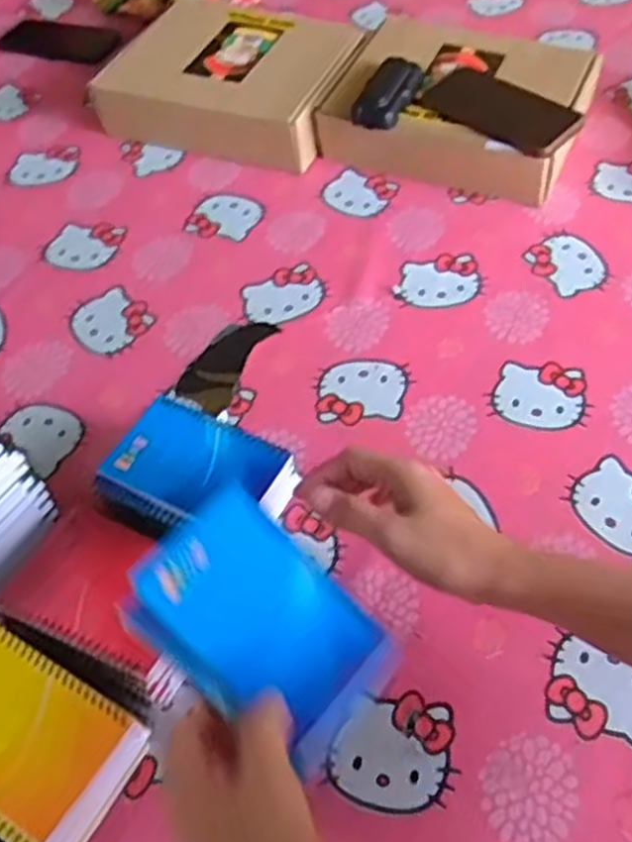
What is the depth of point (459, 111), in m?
0.881
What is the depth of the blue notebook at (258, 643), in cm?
44.3
